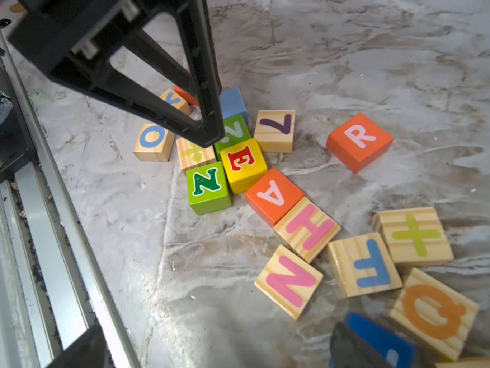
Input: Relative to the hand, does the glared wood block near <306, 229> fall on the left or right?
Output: right
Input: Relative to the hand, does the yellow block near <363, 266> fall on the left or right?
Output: right
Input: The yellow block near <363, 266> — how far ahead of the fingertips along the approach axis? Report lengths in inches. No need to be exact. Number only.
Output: 2
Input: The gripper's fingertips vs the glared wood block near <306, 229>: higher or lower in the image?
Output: lower
